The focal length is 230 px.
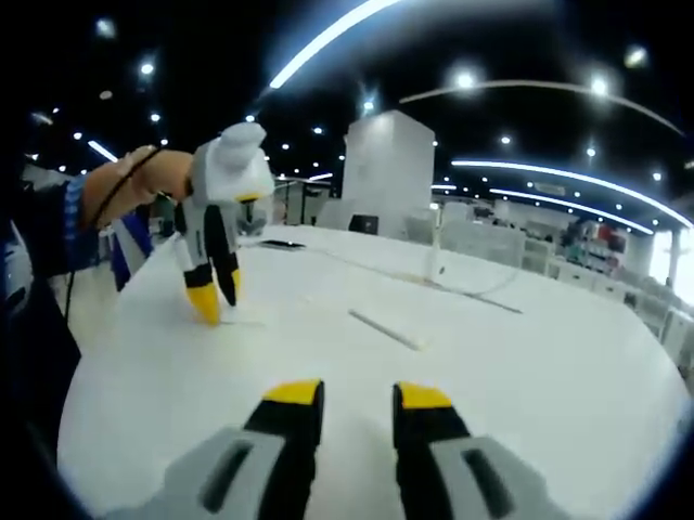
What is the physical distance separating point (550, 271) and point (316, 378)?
2.327 meters

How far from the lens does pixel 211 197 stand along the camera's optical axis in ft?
0.519

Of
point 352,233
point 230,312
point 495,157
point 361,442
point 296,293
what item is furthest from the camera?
point 495,157

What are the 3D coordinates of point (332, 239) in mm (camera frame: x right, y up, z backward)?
(-101, 160, -1022)

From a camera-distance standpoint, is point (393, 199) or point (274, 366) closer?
point (274, 366)

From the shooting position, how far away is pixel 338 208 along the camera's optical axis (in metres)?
2.098

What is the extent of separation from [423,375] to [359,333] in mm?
92

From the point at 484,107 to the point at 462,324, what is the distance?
3.788 metres

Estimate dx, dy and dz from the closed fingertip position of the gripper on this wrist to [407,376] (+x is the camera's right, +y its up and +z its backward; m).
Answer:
(0.034, -0.033, -0.054)

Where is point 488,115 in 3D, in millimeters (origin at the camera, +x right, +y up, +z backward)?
(2123, 2547, -2489)

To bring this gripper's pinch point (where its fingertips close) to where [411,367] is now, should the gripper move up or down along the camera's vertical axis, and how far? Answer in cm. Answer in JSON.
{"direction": "down", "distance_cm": 3.0}

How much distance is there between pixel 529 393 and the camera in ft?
0.470

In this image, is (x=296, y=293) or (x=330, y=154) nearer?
(x=296, y=293)

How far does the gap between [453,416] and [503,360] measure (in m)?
0.182

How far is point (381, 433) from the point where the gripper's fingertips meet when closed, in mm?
48

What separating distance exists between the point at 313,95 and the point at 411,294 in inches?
144.45

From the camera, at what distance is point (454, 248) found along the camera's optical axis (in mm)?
1241

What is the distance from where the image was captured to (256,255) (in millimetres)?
604

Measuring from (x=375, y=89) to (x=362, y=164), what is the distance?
1.367 metres

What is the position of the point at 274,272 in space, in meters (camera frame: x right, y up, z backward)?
(-0.166, 0.006, -0.456)

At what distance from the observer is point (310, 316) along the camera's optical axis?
280 millimetres

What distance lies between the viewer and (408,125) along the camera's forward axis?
318.7 cm

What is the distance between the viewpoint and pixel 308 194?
527.1 cm

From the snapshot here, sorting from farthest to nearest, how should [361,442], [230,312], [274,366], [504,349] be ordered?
1. [230,312]
2. [504,349]
3. [274,366]
4. [361,442]

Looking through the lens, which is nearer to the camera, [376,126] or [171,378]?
[171,378]

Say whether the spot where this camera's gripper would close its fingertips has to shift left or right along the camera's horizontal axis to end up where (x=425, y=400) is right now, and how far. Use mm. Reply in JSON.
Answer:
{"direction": "right", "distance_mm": 20}

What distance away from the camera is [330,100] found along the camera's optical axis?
2.809 meters
